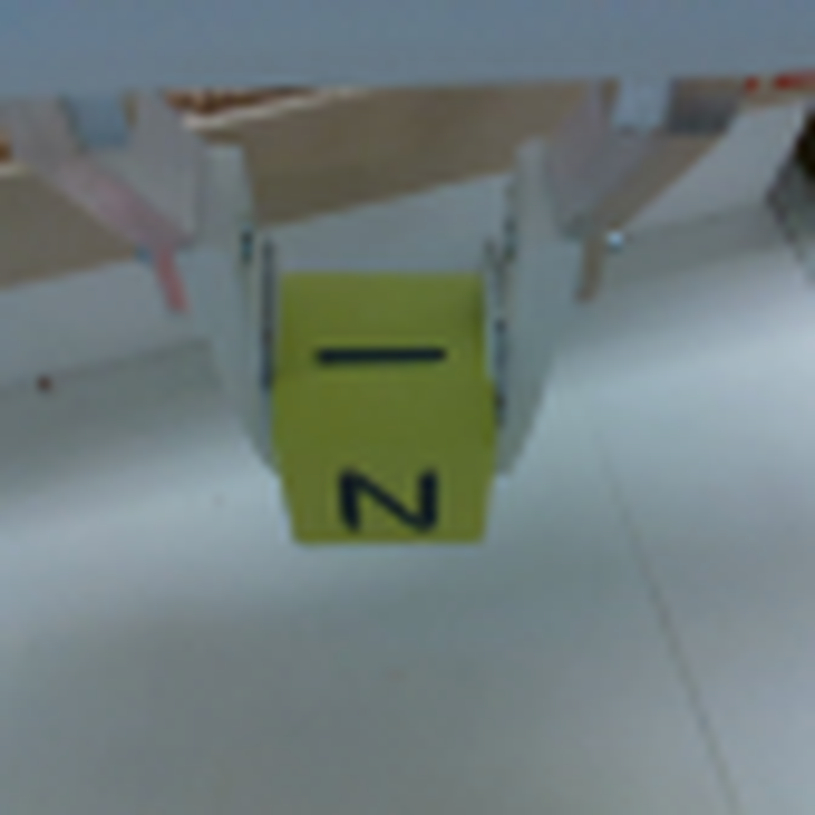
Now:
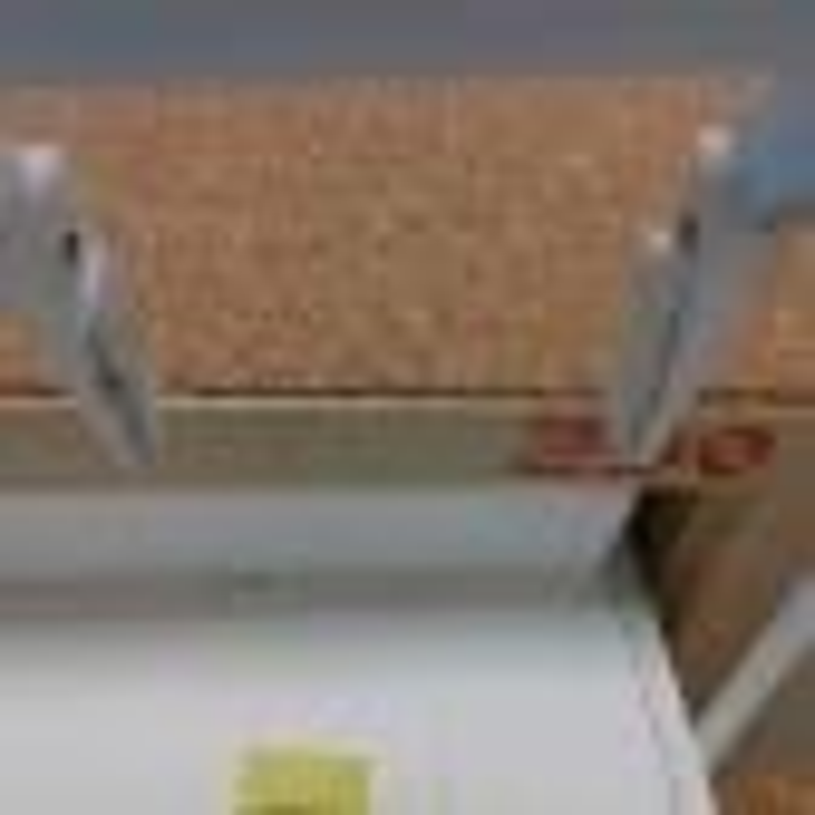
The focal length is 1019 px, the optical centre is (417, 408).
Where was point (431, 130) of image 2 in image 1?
out of view
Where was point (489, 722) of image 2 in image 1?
[669, 416]
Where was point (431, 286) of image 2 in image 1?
out of view
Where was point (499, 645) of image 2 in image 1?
[662, 320]
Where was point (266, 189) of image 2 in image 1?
out of view
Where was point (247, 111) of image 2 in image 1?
out of view
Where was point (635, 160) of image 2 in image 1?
out of view
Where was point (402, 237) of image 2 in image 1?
out of view
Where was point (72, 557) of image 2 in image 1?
[125, 325]
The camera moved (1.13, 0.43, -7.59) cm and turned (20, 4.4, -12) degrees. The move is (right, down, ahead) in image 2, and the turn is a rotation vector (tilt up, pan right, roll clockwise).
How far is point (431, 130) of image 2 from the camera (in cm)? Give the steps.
Match in image 1: out of view, so can't triangulate
Depth ≈ 36.7 cm
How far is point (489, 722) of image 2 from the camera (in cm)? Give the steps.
Match in image 1: (669, 416)
Lens distortion: small
With the camera's turn undone = (669, 416) rotated by (-20, -4.4, 12) degrees = (556, 831)
Disparity in y = 831 − 722 = 109 px
Pixels from centre = 831 − 408 = 423 px
Depth = (focal length × move down − pixels from centre × move ahead) / disparity = (1019 × 0.43 − 423 × (-7.59)) / 109 = (438.17 − (-3210.57)) / 109 = 3648.74 / 109 = 33.5 cm
